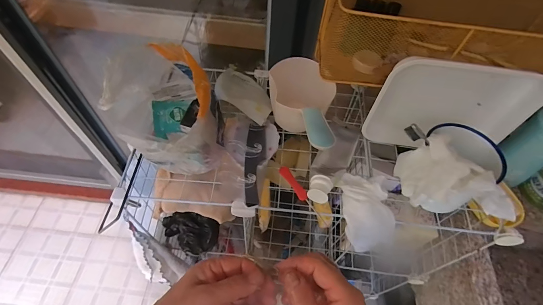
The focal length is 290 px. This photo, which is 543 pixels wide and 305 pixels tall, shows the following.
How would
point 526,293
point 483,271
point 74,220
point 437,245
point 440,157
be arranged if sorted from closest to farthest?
1. point 440,157
2. point 483,271
3. point 437,245
4. point 526,293
5. point 74,220

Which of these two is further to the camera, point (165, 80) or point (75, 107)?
point (75, 107)

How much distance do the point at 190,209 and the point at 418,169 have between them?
45.2 centimetres

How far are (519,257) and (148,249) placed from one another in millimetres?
935

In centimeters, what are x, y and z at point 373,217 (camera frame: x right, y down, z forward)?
(15.0, 9.6, 42.7)

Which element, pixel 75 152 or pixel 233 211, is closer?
pixel 233 211

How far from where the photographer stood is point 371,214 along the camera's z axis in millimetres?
425

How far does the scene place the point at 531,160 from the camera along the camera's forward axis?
1.860 feet

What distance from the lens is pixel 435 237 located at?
637mm

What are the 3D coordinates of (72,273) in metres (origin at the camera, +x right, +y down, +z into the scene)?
(-0.840, 0.509, 1.228)

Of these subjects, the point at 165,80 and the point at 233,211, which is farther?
the point at 165,80

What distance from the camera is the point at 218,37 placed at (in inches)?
42.46

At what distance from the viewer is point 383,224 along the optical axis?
0.441 meters

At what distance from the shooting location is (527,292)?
0.734 metres

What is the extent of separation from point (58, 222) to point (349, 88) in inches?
56.30

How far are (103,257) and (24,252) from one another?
35.3 centimetres

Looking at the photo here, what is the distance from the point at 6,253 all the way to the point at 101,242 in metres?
0.415

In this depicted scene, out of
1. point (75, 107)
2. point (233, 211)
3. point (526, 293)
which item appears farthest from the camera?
point (75, 107)

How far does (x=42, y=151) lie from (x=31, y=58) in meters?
0.802

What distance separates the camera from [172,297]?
0.892 feet

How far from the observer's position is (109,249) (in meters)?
1.285

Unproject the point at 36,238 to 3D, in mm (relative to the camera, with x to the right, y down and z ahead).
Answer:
(-1061, 388, 1313)

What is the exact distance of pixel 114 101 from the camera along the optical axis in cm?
42.1
